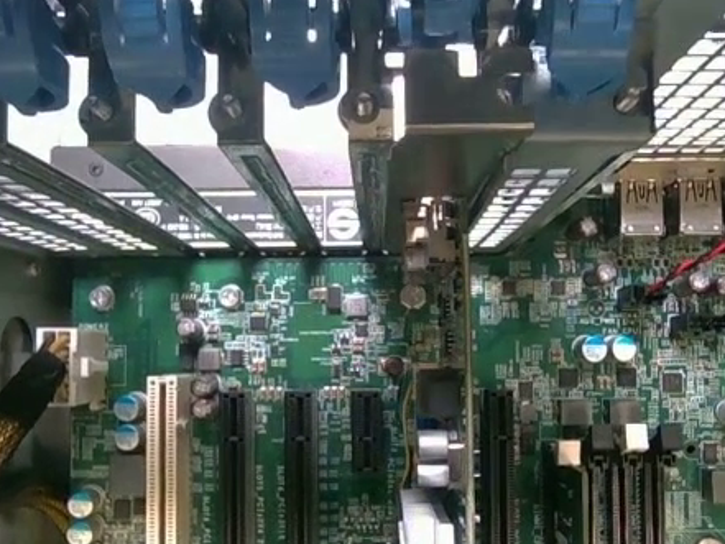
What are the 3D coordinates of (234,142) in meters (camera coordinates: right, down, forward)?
(-0.020, -0.020, 0.104)

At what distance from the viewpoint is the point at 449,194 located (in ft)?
0.454

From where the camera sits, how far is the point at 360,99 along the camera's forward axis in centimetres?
10.2

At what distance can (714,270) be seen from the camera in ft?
0.675

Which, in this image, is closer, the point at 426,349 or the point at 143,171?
the point at 143,171

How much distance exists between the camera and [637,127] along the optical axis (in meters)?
0.102

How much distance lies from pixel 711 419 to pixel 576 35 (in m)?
0.160

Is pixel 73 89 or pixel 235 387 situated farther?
pixel 235 387

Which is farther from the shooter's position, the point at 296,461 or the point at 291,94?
the point at 296,461

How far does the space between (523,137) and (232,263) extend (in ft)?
0.428

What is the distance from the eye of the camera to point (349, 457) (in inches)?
7.98

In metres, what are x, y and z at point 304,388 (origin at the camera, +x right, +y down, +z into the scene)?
(-0.018, 0.037, 0.205)

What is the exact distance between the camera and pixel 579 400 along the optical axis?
0.200 m

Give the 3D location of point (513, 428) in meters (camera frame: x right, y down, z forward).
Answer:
(0.047, 0.048, 0.195)

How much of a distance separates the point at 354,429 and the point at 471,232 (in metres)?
0.071

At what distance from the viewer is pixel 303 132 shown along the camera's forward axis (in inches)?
4.10

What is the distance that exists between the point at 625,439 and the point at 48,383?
156mm

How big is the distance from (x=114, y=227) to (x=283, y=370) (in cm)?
7.0

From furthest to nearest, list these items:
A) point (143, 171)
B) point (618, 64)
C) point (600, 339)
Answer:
point (600, 339), point (143, 171), point (618, 64)

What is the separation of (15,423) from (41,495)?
0.202 feet

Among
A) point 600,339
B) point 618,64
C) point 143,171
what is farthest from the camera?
point 600,339

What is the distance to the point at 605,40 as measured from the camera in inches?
3.49

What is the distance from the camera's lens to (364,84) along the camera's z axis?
0.102 meters
